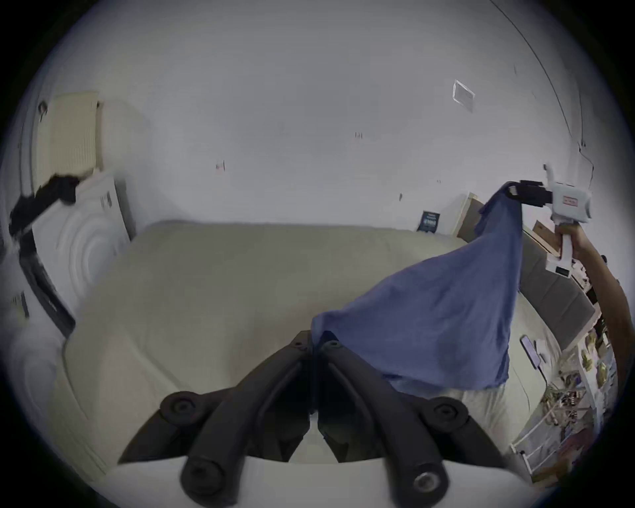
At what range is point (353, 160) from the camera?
836 millimetres

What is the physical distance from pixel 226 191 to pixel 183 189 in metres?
0.24

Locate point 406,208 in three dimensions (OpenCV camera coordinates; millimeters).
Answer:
(544, -281, 1046)

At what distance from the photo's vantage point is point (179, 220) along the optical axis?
825mm

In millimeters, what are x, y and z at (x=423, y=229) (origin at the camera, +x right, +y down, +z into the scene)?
(725, -177, 1155)

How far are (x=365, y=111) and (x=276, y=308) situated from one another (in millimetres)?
911

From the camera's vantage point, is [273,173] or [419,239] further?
[419,239]

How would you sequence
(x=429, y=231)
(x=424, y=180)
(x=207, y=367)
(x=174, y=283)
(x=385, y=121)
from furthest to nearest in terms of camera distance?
(x=429, y=231) > (x=424, y=180) > (x=385, y=121) > (x=174, y=283) > (x=207, y=367)

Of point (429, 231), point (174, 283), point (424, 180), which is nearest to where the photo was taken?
point (174, 283)

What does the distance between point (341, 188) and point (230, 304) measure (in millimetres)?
743

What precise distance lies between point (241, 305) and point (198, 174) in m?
0.69

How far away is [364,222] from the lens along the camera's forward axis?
3.430 feet

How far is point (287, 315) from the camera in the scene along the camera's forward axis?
0.47m

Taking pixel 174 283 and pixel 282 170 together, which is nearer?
pixel 174 283

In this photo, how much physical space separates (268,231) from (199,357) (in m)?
0.60

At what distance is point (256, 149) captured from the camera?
73.1cm

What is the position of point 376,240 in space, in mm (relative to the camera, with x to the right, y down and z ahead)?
(288, -71, 886)

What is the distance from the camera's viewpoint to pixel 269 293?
0.52 metres

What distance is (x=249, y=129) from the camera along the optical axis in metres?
0.67

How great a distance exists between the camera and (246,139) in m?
0.69

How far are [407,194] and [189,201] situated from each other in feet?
3.95

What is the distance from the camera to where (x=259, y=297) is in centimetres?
50.1

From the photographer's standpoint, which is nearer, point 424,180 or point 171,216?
point 171,216
